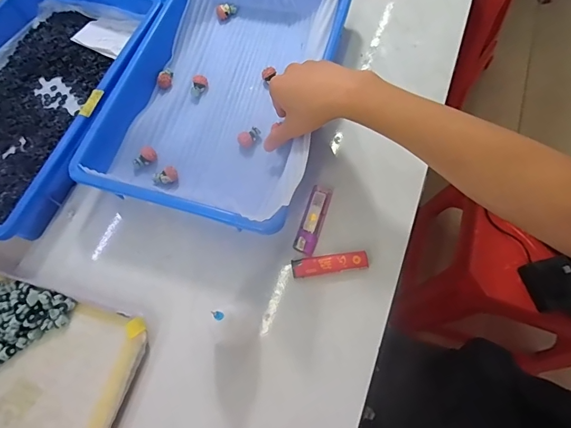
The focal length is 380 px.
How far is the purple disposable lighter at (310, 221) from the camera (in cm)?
43.0
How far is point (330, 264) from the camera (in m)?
0.400
